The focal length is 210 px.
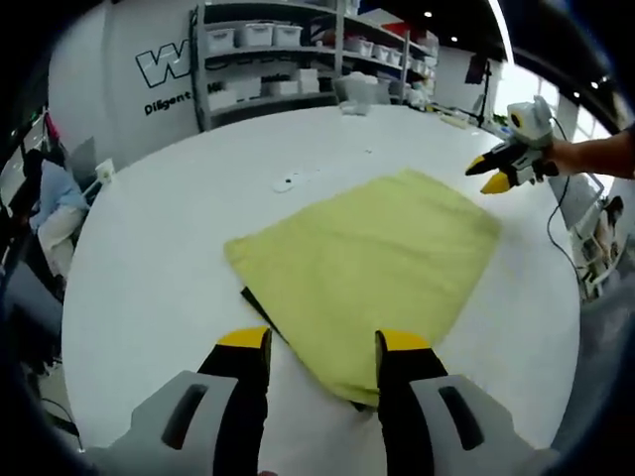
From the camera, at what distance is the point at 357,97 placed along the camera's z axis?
43.12 inches

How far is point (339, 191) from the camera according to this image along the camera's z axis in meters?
0.33

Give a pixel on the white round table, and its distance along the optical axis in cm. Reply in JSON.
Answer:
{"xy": [169, 258], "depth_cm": 21.9}

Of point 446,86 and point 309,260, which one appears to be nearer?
point 309,260

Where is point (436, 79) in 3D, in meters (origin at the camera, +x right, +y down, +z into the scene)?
(2.654, -3.649, 3.305)

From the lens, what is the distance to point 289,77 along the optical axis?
84.00 inches

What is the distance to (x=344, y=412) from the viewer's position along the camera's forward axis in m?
0.12

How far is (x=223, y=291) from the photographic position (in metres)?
0.19

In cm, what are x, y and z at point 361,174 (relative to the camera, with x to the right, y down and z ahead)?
(7.5, -11.8, 37.4)

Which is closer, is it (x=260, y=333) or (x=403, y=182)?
(x=260, y=333)

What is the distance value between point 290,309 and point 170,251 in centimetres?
18.6

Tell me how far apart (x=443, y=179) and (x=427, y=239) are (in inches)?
8.88

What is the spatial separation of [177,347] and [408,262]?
0.26 m

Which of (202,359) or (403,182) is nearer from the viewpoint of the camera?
(202,359)

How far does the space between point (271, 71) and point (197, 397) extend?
2.87 m

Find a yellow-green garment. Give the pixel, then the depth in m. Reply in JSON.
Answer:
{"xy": [372, 263], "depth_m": 0.217}

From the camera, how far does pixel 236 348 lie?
79mm

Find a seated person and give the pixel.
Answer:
(50, 203)

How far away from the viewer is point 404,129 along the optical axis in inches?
26.90

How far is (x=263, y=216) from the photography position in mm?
278
